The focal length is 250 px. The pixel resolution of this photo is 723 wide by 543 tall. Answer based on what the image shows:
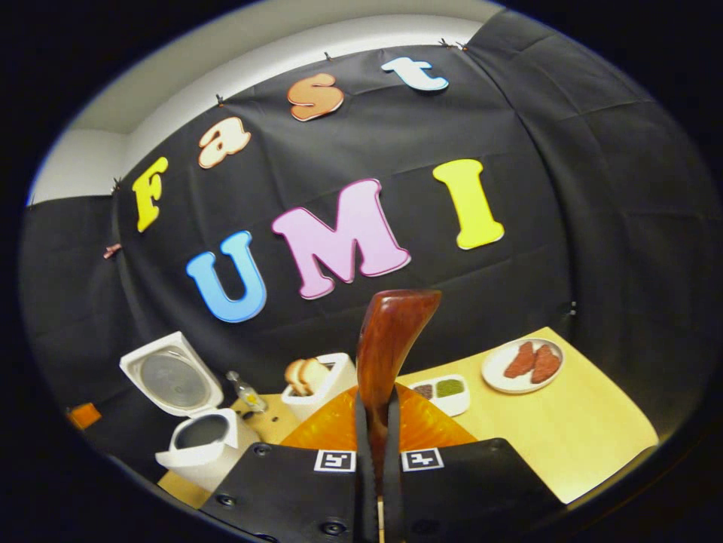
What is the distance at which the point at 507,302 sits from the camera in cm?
67.0

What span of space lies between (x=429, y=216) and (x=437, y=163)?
0.193 metres

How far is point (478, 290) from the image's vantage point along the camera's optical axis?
2.211 feet

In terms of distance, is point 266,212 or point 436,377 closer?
point 436,377

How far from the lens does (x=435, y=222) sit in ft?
2.161

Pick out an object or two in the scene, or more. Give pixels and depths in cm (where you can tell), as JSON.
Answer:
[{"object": "rice cooker", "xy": [200, 437]}, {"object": "wooden spoon", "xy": [388, 339], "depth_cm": 9.9}, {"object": "small bottle", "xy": [244, 392], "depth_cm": 61.0}]

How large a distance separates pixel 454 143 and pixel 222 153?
0.814m

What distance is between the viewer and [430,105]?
59.3 cm

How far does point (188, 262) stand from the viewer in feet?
2.437

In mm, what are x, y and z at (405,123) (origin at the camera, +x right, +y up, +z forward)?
(131, 535, 615)

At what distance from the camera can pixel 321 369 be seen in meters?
0.515

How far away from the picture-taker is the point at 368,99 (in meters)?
0.610

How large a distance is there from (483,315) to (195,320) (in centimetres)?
105.5

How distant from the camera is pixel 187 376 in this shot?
1.403 feet

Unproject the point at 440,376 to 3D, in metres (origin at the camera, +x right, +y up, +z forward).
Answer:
(0.206, -0.317, 0.556)

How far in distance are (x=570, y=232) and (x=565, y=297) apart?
0.275 m

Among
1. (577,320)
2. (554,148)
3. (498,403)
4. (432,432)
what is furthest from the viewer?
(577,320)

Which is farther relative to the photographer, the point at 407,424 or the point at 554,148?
the point at 554,148
